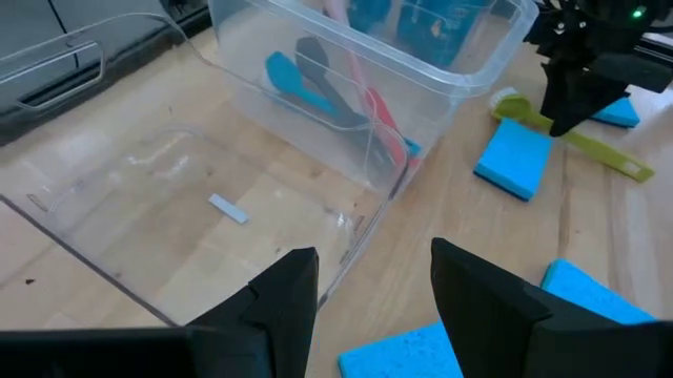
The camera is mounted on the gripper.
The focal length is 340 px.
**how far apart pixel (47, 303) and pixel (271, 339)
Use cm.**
Best guess: 25.4 cm.

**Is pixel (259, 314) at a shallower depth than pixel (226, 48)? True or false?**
true

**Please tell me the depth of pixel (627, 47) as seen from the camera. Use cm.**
Roughly 32.7 cm from the viewpoint.

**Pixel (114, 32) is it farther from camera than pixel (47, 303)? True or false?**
true

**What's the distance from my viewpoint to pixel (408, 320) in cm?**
Close to 25.6 cm.

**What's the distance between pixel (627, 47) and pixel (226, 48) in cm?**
About 38.0 cm apart.

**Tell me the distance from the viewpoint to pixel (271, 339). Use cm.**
I'd estimate 6.0 cm.

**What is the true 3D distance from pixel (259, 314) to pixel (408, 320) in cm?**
Best guess: 21.8 cm.

